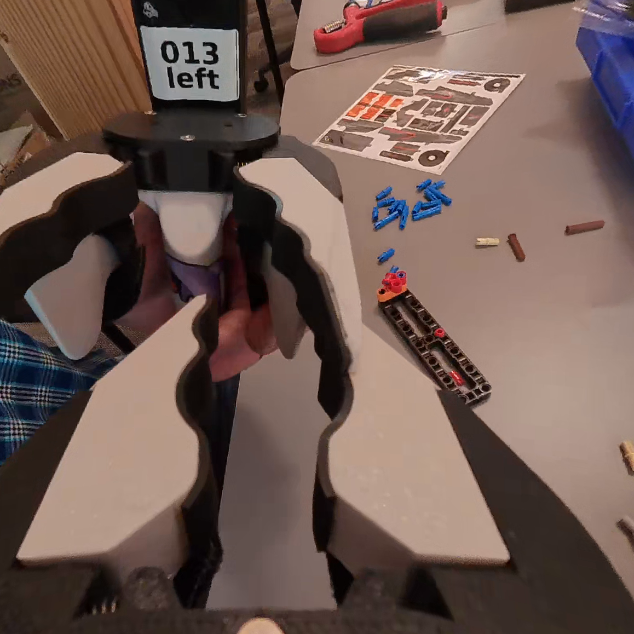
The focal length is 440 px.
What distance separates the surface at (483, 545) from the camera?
Approximately 0.066 meters
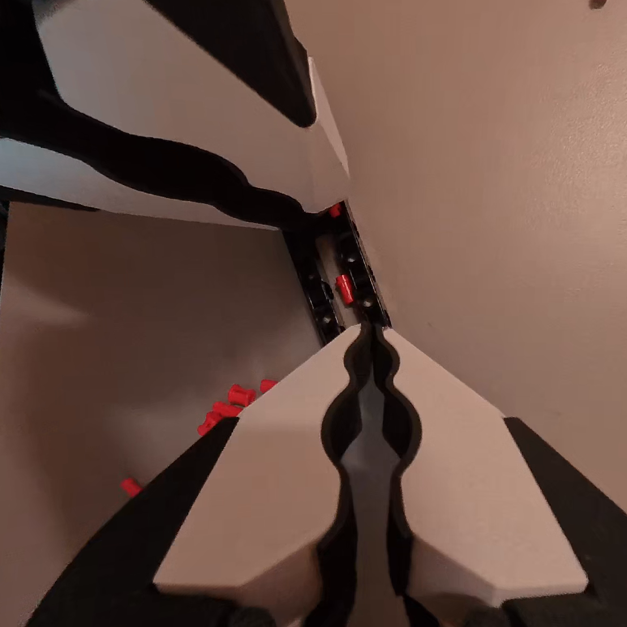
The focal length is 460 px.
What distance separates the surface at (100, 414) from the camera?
Approximately 0.199 meters
